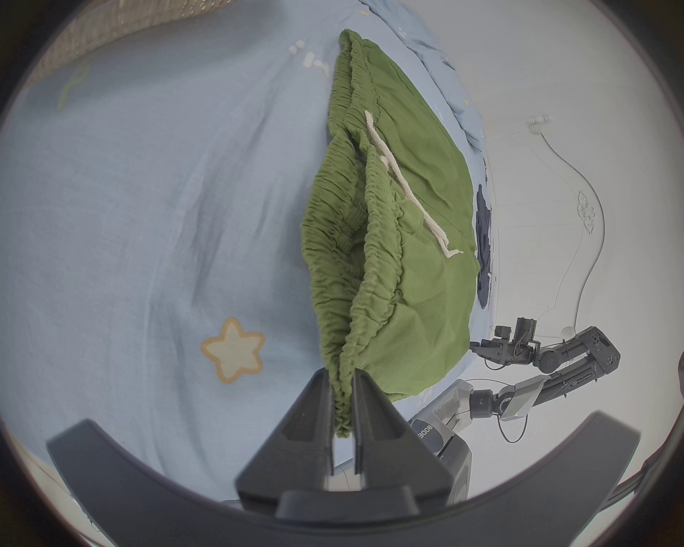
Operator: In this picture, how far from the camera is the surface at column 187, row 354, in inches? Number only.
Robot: 3
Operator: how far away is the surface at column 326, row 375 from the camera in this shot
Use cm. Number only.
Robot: 8
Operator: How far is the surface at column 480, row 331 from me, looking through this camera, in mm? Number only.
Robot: 619
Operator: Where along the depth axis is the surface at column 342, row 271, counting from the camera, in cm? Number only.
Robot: 11
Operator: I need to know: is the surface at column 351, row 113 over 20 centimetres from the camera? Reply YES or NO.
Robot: NO
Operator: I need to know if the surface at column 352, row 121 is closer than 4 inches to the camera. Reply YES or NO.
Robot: NO
